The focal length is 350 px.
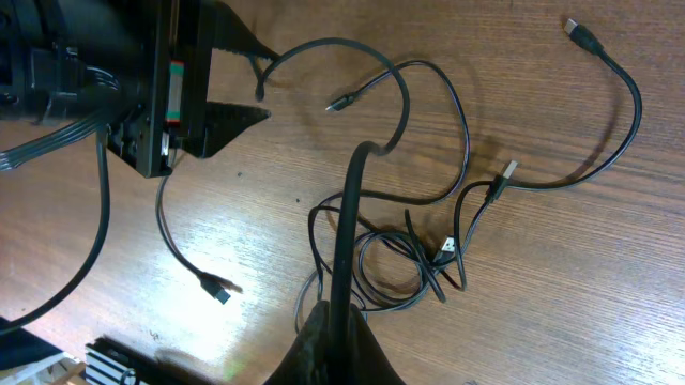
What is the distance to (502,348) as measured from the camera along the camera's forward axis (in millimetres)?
278

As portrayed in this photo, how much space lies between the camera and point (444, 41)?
257 millimetres

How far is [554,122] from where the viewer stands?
0.782 feet

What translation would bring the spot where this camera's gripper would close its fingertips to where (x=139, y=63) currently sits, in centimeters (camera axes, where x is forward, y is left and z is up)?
(6.3, 9.1, 9.4)

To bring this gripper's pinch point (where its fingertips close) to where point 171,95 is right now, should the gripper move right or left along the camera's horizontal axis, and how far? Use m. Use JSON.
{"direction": "left", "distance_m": 0.082}

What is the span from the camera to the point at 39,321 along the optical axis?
21.87 inches

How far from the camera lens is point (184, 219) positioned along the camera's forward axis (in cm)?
39.1

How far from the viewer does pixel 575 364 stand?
259mm

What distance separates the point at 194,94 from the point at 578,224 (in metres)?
0.26

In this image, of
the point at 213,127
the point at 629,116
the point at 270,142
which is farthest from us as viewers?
the point at 270,142

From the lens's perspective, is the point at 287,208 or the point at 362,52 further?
the point at 287,208

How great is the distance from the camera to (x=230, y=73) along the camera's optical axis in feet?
1.10

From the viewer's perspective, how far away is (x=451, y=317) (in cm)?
29.0

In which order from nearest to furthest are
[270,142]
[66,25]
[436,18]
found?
[66,25]
[436,18]
[270,142]

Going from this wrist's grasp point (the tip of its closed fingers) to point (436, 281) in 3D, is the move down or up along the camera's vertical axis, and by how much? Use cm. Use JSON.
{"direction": "down", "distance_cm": 3.8}

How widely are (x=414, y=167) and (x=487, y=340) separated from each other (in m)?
0.15

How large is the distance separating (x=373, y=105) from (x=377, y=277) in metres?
0.15

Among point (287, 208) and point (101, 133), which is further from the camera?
point (287, 208)

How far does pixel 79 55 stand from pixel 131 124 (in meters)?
0.05

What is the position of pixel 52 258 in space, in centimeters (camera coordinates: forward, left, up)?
(51.0, 42.5, -9.9)

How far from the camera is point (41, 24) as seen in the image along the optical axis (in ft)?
0.43

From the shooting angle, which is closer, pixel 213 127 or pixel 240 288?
pixel 213 127

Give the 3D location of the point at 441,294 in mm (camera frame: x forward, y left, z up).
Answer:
(284, -84, -84)

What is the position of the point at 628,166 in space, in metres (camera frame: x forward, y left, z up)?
(0.226, -0.190, 0.017)

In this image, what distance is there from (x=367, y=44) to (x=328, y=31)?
38mm

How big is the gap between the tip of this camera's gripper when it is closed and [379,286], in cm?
22.5

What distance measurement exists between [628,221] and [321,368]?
26.1cm
